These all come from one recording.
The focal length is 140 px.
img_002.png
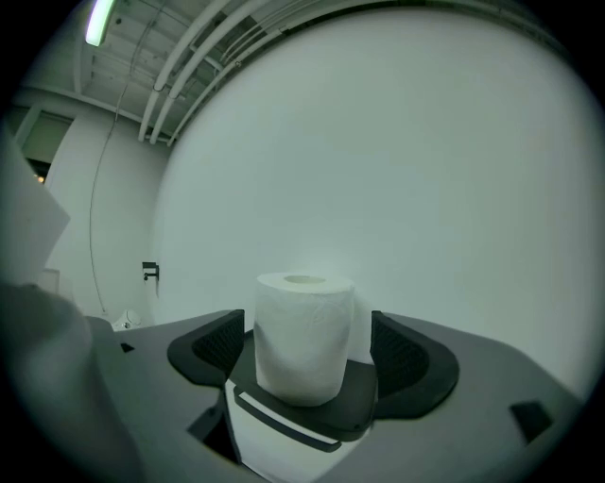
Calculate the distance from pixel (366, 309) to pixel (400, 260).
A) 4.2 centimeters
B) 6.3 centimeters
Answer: B
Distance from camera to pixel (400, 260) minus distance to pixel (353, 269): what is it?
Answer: -2.2 centimeters
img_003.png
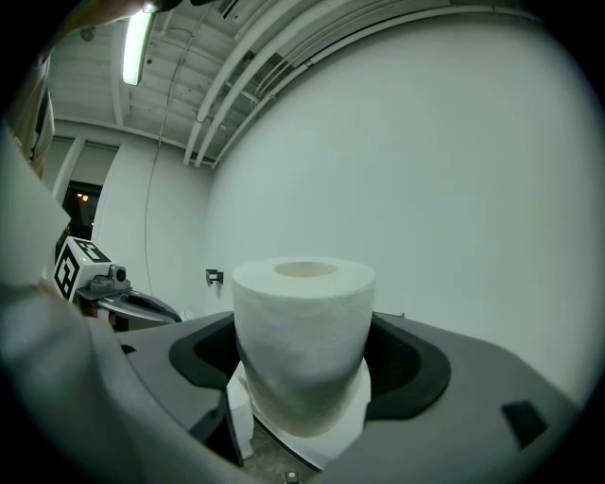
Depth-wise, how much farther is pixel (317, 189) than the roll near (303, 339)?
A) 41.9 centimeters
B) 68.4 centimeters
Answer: A
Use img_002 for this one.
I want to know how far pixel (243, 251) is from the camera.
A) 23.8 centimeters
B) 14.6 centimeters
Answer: A
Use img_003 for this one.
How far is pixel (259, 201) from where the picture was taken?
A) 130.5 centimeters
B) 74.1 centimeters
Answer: B
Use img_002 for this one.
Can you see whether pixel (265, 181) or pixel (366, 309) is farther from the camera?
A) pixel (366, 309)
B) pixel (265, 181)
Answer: B
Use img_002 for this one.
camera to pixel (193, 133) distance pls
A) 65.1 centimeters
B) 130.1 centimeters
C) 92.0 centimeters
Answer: A
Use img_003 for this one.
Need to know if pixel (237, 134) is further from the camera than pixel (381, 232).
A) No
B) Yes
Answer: B
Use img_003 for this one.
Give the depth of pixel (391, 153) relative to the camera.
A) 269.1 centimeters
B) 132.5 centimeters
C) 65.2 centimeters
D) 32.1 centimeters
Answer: D
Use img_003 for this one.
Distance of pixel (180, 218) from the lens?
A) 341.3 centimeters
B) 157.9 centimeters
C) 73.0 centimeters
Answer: B
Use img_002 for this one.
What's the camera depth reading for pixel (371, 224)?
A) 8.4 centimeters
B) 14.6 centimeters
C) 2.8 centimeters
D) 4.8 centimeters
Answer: B
